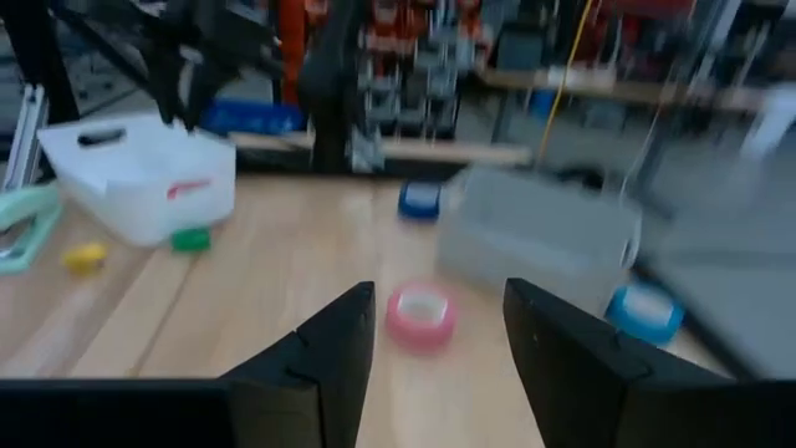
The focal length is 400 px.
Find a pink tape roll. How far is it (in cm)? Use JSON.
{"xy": [421, 310], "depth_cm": 36.8}
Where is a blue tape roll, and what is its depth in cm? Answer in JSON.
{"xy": [418, 199], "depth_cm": 53.3}
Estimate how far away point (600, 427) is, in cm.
6.4
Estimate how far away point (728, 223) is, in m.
2.630
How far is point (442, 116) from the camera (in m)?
2.220
